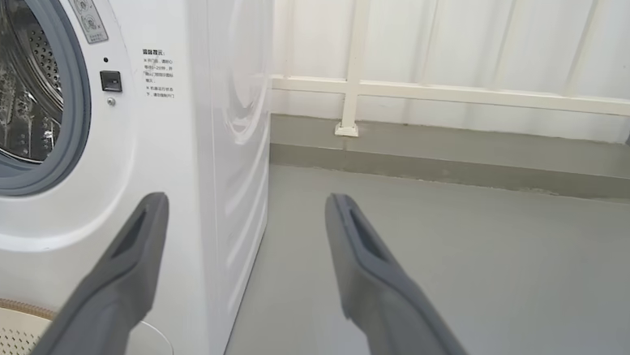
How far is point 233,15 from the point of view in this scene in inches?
17.18

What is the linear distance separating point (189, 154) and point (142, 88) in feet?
0.26

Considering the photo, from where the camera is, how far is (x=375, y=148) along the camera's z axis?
1259mm

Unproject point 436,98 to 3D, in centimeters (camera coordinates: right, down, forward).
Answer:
(33.1, -22.2, 119.5)

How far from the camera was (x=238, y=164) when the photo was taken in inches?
22.55

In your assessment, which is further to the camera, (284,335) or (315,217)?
(315,217)

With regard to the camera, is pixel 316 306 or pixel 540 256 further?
pixel 540 256

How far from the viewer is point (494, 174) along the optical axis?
1242mm

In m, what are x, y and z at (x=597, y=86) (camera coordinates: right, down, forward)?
(0.762, -0.252, 1.226)

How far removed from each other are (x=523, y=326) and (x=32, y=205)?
81.2 cm

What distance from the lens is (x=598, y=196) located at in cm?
123.4

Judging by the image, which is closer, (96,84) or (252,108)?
(96,84)

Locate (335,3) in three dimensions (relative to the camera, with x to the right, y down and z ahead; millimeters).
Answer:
(58, -498, 1147)

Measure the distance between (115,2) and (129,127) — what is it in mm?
128

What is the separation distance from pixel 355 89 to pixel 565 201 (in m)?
0.62

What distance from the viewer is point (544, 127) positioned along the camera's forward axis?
139.4 cm

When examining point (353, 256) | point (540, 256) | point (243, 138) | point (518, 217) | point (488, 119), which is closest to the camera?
point (353, 256)

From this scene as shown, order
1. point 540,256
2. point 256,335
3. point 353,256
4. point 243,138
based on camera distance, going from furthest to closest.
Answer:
point 540,256 > point 256,335 > point 243,138 > point 353,256

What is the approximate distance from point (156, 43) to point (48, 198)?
0.28 m

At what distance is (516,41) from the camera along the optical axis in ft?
3.84

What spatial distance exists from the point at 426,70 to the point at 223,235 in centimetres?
88.7

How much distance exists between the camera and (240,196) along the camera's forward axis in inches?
24.13

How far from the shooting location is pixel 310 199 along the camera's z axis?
108.2 centimetres
